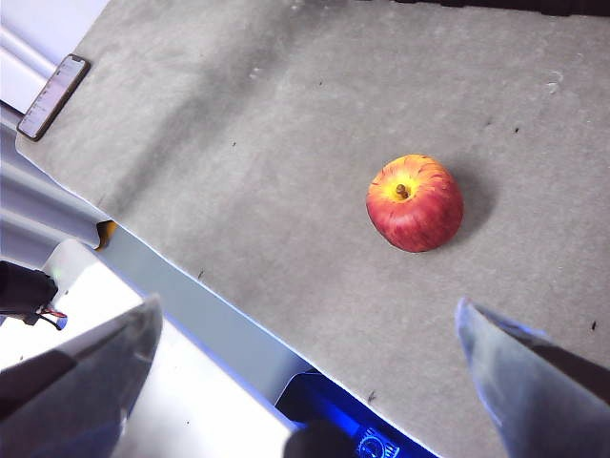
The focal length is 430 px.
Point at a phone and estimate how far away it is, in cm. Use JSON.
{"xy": [55, 94], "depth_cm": 73.3}
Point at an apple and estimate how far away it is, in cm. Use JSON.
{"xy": [415, 203], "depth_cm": 30.9}
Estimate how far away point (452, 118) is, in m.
0.395
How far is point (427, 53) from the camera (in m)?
0.435
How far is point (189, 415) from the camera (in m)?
0.393
